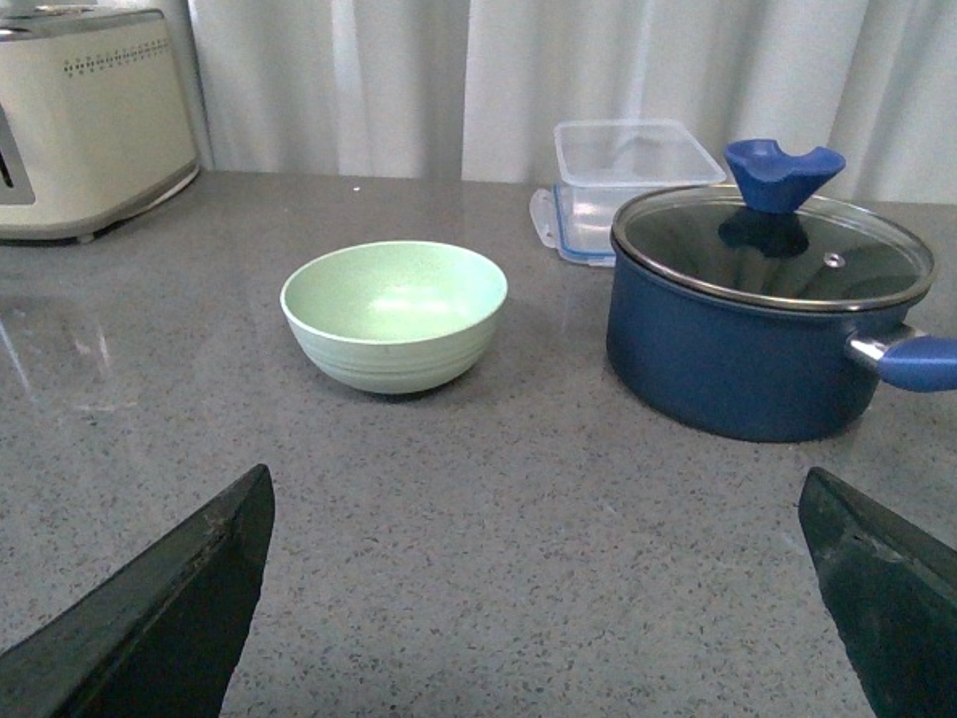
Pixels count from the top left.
[INFO] fingertips → the green bowl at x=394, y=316 (cm): 34
